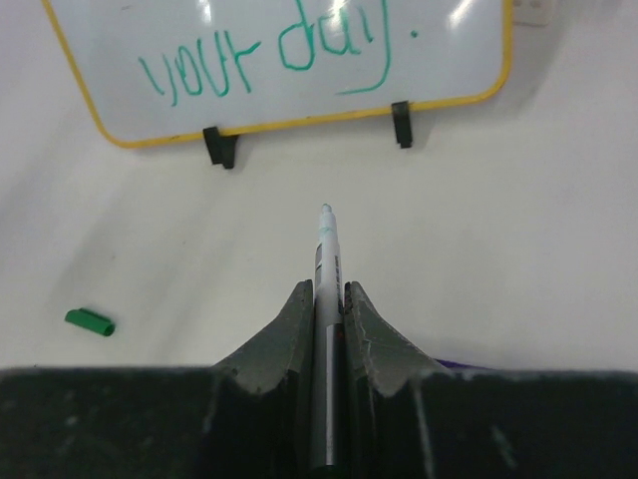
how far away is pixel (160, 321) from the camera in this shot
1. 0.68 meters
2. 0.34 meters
2.
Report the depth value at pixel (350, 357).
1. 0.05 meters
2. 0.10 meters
2.
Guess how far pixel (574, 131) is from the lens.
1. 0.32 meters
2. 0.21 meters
1.
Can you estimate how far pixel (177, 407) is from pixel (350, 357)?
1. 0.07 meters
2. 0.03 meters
1.
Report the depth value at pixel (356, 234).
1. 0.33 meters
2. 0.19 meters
1.
